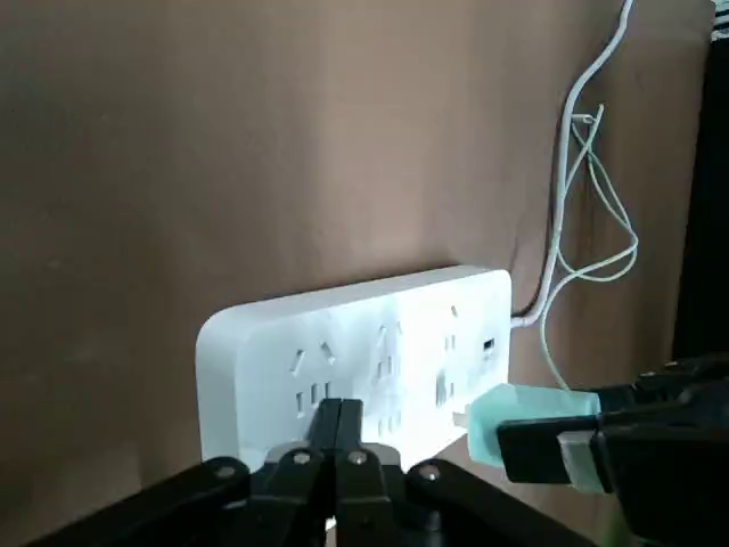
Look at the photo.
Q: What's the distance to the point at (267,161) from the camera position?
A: I'd estimate 16.3 cm.
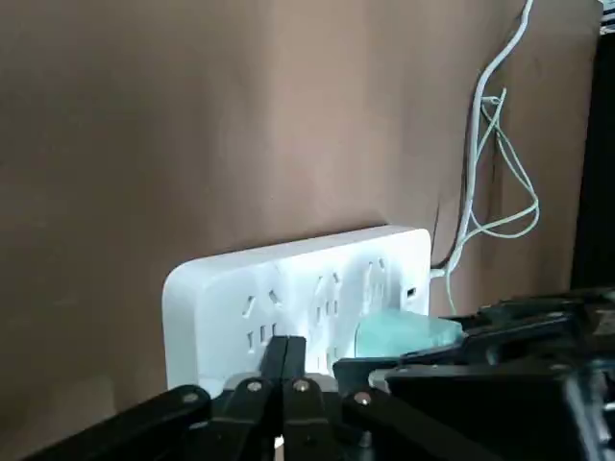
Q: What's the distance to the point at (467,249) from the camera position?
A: I'd estimate 39.4 cm.
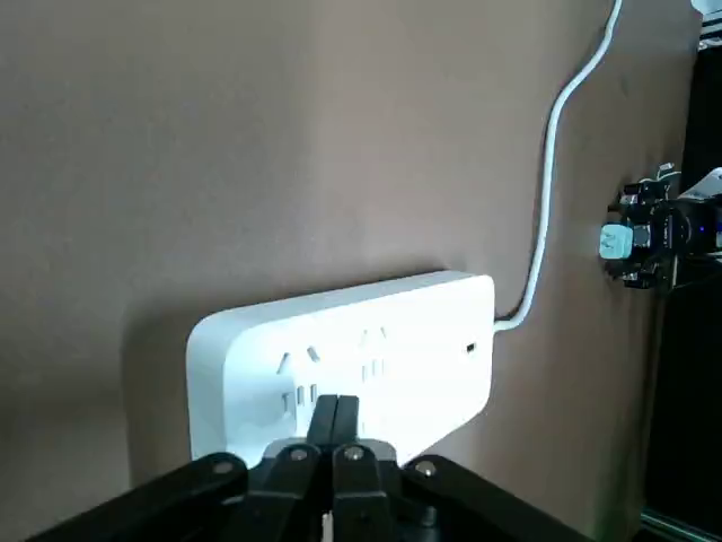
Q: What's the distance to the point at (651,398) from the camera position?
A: I'd estimate 98.4 cm.
